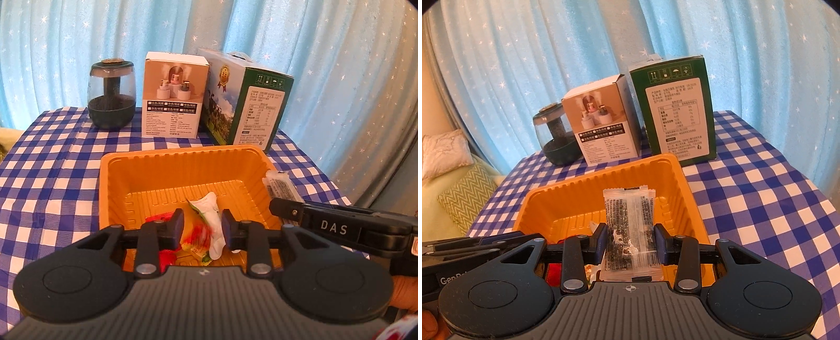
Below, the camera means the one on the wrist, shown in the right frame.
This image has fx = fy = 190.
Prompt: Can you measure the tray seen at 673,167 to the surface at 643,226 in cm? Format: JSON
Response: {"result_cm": 15.7}

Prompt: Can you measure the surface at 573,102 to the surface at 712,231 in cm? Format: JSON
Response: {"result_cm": 37.4}

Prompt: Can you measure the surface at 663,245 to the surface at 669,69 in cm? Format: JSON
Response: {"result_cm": 27.7}

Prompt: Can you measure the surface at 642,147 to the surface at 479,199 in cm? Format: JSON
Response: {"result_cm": 108.5}

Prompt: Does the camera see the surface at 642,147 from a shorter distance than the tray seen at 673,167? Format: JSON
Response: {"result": false}

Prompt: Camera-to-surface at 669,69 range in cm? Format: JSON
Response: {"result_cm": 27.2}

